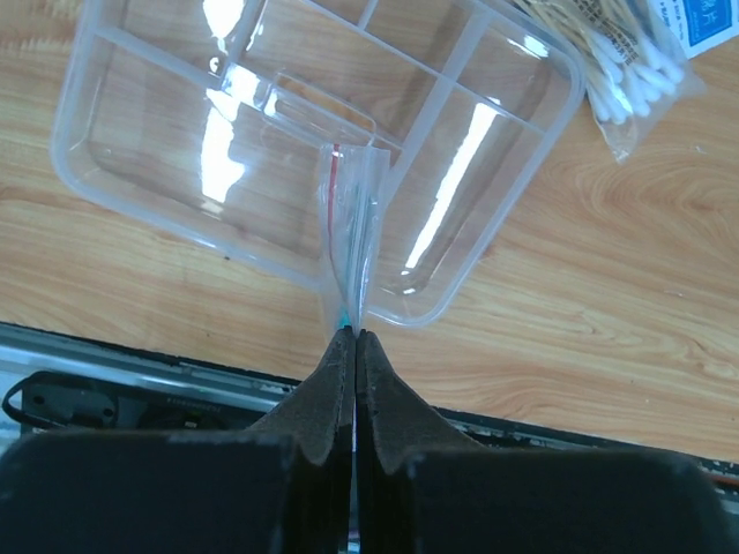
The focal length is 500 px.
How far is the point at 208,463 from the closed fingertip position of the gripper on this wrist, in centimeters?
11.7

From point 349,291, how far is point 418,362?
0.176m

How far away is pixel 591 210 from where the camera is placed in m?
0.279

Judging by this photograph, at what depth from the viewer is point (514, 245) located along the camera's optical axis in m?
0.285

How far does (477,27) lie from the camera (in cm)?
23.2

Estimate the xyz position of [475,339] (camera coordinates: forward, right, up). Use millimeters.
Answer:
(312, 66, -39)

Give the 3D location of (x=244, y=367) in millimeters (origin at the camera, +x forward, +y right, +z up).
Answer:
(306, -77, -56)

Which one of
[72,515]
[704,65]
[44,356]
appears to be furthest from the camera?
[44,356]

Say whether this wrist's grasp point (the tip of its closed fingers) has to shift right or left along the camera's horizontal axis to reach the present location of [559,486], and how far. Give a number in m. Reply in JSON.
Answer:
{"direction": "right", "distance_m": 0.017}

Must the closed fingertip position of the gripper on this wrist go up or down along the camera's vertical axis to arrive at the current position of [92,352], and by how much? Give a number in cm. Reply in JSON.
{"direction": "down", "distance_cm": 2.6}

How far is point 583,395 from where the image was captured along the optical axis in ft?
1.114

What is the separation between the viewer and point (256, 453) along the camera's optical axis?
0.033 metres

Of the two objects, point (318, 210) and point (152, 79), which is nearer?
point (152, 79)

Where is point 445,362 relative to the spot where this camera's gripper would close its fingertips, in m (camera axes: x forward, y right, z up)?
(0.169, 0.052, -0.036)

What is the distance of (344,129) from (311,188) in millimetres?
35

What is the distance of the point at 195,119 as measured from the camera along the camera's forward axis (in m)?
0.240

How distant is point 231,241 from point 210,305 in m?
0.042

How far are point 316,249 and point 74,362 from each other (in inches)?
6.46

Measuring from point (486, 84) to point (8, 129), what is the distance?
0.758ft

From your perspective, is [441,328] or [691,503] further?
[441,328]

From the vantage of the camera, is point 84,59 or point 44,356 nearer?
point 84,59

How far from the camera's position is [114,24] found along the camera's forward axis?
219 millimetres

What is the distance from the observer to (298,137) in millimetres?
248

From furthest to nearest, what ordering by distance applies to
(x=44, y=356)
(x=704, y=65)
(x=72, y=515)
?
(x=44, y=356), (x=704, y=65), (x=72, y=515)

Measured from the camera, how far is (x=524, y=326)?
310 millimetres

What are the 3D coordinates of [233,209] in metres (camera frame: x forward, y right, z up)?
(0.261, -0.071, 0.035)

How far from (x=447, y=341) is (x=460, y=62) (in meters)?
0.159
